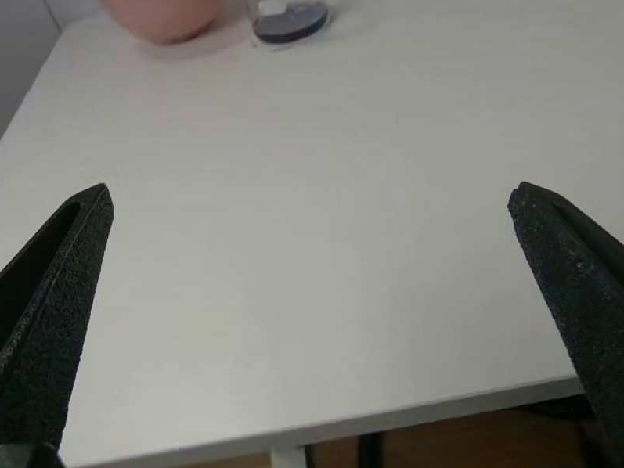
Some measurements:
Estimate the distance from the camera to point [393, 81]. Use m. Leave out the unit.
0.385
If you measured from the camera, would point [489, 286] or point [344, 128] be closer?
point [489, 286]
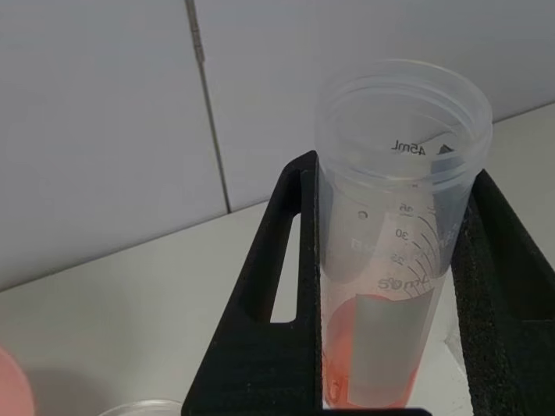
Estimate the distance from the camera to point [207, 415]. Use m. Leave out the unit.
0.068
If you measured from the camera, would point [375, 276] or point [528, 85] be closer?
point [375, 276]
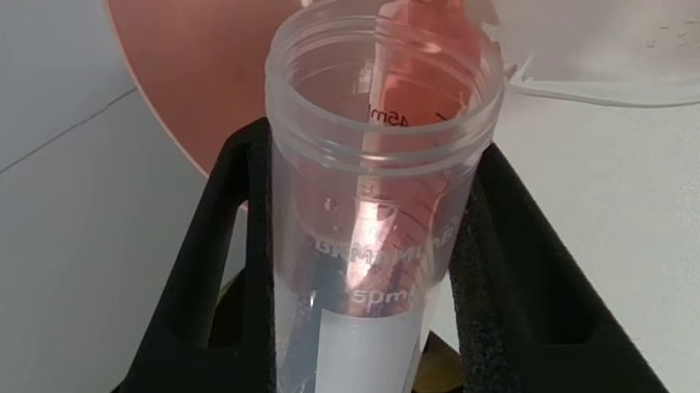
Estimate the distance from the camera to point [586, 267]. Use m. Leave out the unit.
0.288
If you measured from the camera, would point [593, 162] or point [88, 124] be closer?
point [593, 162]
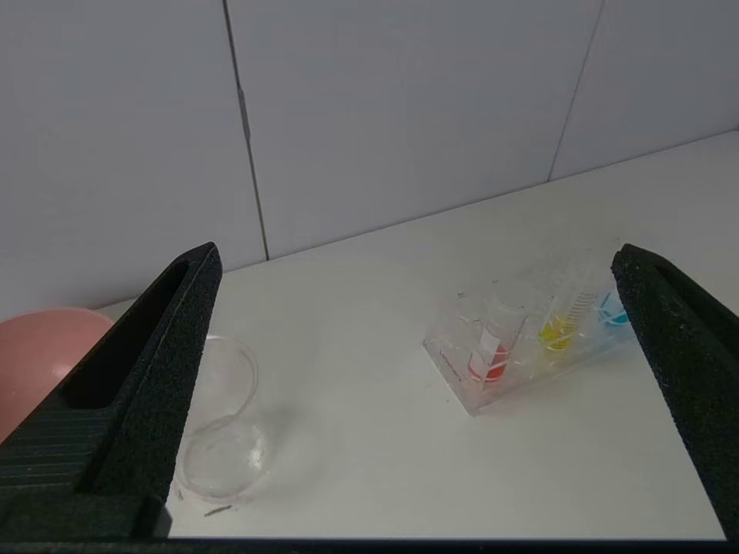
Estimate the distance from the camera to point [179, 391]. Use m. Leave out the unit.
0.094
If you measured from the camera, would point [617, 522] or point [464, 227] be closer?
point [617, 522]
